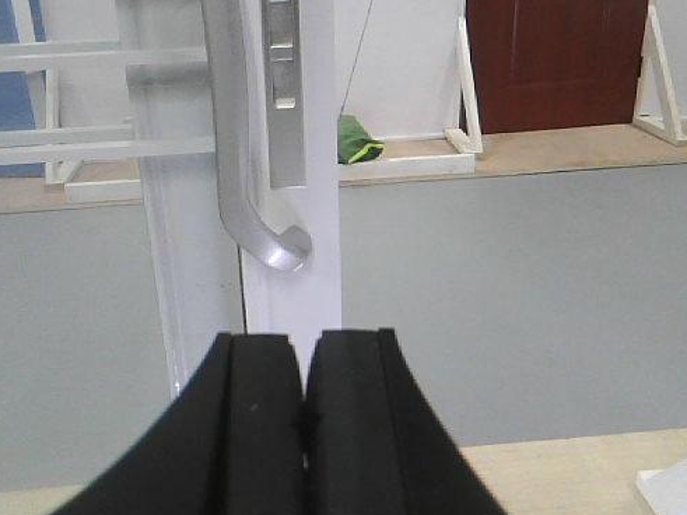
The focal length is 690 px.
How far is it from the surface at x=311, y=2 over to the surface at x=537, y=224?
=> ~6.7 feet
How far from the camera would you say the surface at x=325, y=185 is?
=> ~1.7 feet
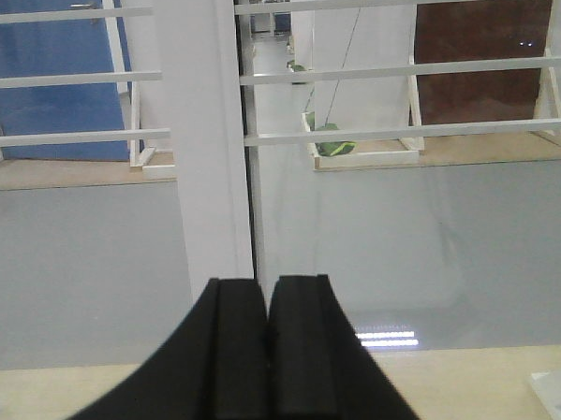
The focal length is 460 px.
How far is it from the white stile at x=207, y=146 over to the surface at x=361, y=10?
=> ~0.7 feet
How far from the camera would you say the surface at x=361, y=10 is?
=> ~1.5 feet
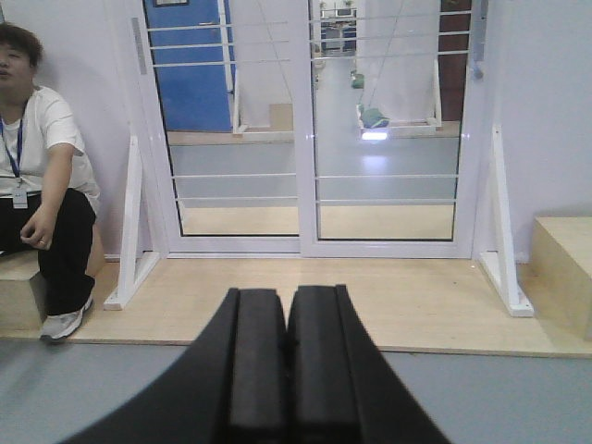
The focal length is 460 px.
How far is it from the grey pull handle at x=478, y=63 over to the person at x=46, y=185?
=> ~5.0 feet
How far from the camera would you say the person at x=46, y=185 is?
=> ~5.1 feet
